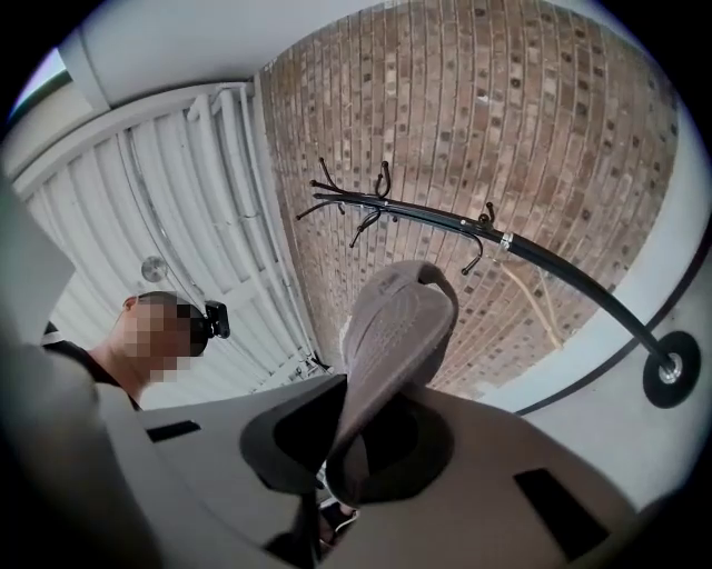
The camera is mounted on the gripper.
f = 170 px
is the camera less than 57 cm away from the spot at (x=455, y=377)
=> no
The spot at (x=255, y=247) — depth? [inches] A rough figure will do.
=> The camera is 61 in from the spot at (x=255, y=247).
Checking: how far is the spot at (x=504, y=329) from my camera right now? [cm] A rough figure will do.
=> Its depth is about 72 cm.
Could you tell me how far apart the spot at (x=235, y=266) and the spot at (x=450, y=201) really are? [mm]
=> Roughly 1984 mm.
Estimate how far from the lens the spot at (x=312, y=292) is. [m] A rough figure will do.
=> Close to 1.92 m.
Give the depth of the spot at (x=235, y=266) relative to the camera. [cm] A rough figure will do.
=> Roughly 163 cm.
